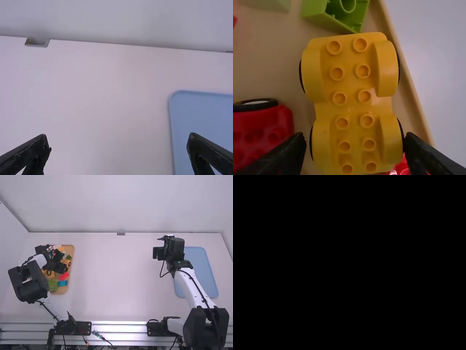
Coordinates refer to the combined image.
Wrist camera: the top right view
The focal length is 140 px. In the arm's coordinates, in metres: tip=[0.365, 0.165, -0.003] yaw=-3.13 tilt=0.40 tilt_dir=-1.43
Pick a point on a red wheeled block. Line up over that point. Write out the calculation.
Red wheeled block: pixel (262, 135)
Spot straight below the gripper: (353, 140)
Error right in the picture ≈ -0.062 m
Error up in the picture ≈ 0.004 m
Picture right, in the arm's axes = (cos(yaw), sin(yaw)) = (cos(-3.13), sin(-3.13)) = (-1.000, -0.012)
Picture up, in the arm's axes = (-sin(yaw), cos(yaw)) = (0.012, -1.000)
Move = error right · picture right + error up · picture up = -0.062 · (-1.000, -0.012) + 0.004 · (0.012, -1.000) = (0.062, -0.003) m
Target = tip + move = (0.365, 0.165) + (0.062, -0.003) = (0.427, 0.162) m
Distance to move = √(0.062² + (-0.003)²) = 0.062 m
Already lined up (within 0.02 m)? 0.062 ≥ 0.02, so no
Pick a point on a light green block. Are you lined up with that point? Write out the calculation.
Light green block: pixel (318, 15)
Spot straight below the gripper: (353, 140)
Error right in the picture ≈ -0.019 m
Error up in the picture ≈ 0.079 m
Picture right, in the arm's axes = (cos(yaw), sin(yaw)) = (cos(-3.13), sin(-3.13)) = (-1.000, -0.012)
Picture up, in the arm's axes = (-sin(yaw), cos(yaw)) = (0.012, -1.000)
Move = error right · picture right + error up · picture up = -0.019 · (-1.000, -0.012) + 0.079 · (0.012, -1.000) = (0.020, -0.079) m
Target = tip + move = (0.365, 0.165) + (0.020, -0.079) = (0.385, 0.086) m
Distance to move = √(0.020² + (-0.079)²) = 0.081 m
Lined up (within 0.02 m)? 0.081 ≥ 0.02, so no
